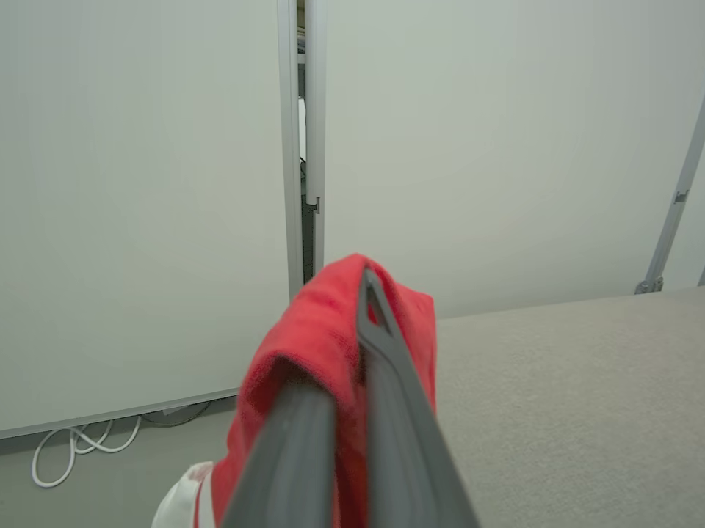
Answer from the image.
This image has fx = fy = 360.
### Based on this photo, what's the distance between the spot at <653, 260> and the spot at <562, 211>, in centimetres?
46.1 centimetres.

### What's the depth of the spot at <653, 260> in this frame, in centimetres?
106.9 centimetres.

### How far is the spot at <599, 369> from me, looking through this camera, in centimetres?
42.5 centimetres.

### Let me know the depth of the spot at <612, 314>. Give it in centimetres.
57.6 centimetres.

